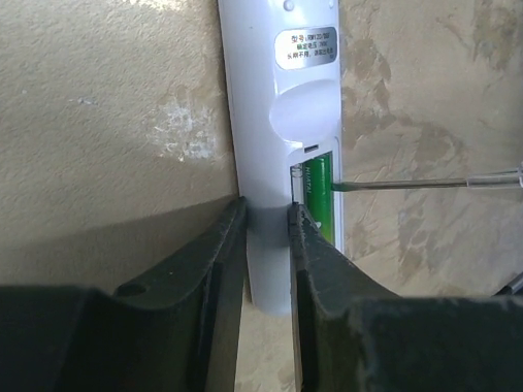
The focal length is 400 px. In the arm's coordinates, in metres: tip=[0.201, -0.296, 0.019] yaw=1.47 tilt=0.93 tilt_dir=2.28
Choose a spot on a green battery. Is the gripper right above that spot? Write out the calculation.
Green battery: at (319, 197)
Where the gripper would land: (268, 216)
Gap right in the picture ~ 0.018 m
Gap up in the picture ~ 0.006 m
Picture right, in the arm's axes = (cos(yaw), sin(yaw)) = (cos(1.47), sin(1.47)) = (0.101, 0.995)
Picture up, in the arm's axes = (-sin(yaw), cos(yaw)) = (-0.995, 0.101)
Move = gap right * picture right + gap up * picture up = 0.018 * (0.101, 0.995) + 0.006 * (-0.995, 0.101) = (-0.004, 0.019) m
Goal = tip + move = (0.201, -0.296) + (-0.004, 0.019) = (0.197, -0.277) m
Distance to move = sqrt((-0.004)**2 + 0.019**2) = 0.019 m
Lined up (within 0.02 m)? 0.019 < 0.02, so yes
